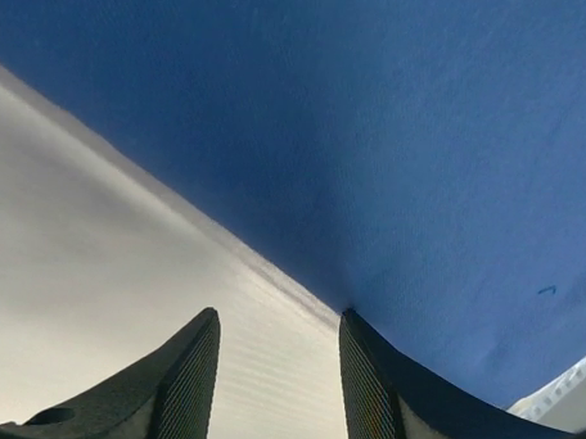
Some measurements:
Along the camera's viewing axis, point (x=54, y=416) is 0.074 m out.
Seen from the camera, point (x=319, y=179) lies at a depth of 0.129 m.
Measured in 3D, the distance from point (x=76, y=327) to point (x=488, y=322) is 0.138 m.
